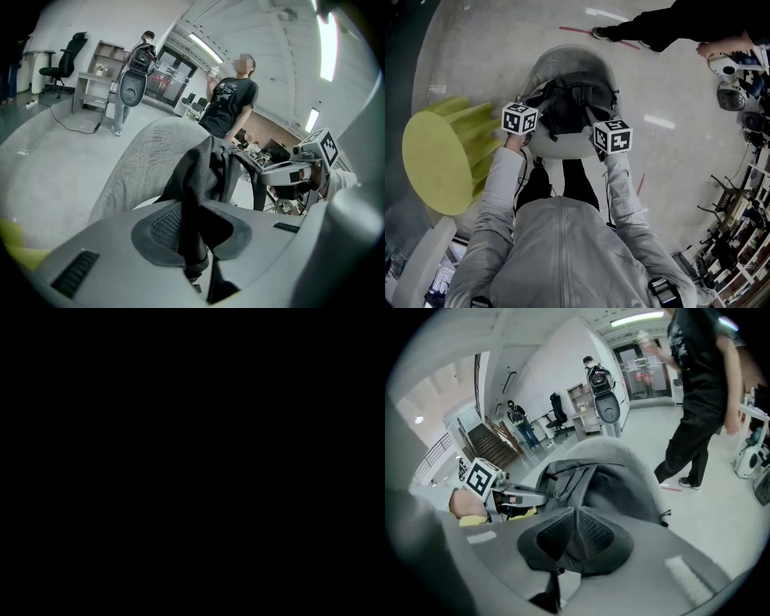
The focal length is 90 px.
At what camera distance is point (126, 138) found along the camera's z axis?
4.100ft

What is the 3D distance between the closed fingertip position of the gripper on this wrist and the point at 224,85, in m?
0.935

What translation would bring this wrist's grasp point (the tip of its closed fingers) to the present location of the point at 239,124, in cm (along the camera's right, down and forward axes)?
(39.5, -29.8, 56.5)

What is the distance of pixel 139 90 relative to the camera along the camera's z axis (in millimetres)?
898

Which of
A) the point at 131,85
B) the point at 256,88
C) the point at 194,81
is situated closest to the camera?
the point at 256,88

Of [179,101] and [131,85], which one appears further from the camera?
[179,101]

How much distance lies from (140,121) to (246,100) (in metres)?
2.130

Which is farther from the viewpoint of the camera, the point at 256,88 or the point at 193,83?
the point at 193,83

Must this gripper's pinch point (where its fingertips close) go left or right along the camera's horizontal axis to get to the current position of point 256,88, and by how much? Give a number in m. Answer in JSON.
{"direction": "right", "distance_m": 0.533}

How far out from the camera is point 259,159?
2.296 meters

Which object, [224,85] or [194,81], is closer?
[224,85]

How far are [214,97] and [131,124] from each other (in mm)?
1670

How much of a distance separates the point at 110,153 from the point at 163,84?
13.307ft

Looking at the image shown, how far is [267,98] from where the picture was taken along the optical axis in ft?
8.502

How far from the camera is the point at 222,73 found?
2899mm

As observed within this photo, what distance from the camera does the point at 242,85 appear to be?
23.34 inches

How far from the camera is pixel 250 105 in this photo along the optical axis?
593mm

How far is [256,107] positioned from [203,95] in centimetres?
286.4

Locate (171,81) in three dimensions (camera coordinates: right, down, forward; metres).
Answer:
(-0.874, -3.344, 3.446)

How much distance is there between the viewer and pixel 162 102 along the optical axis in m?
3.957

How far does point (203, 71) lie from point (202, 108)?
8.836 ft

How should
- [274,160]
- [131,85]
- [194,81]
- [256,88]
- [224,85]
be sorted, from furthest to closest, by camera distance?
[194,81] > [274,160] > [131,85] > [224,85] > [256,88]

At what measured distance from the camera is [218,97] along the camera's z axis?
697 millimetres

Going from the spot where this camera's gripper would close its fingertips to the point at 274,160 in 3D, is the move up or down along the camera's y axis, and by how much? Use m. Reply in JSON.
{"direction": "down", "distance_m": 0.228}

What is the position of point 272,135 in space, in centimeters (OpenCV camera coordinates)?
(367.6, -84.2, 320.7)

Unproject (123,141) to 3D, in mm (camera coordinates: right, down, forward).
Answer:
(-996, -180, 1158)

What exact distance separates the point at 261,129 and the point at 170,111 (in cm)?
456.1
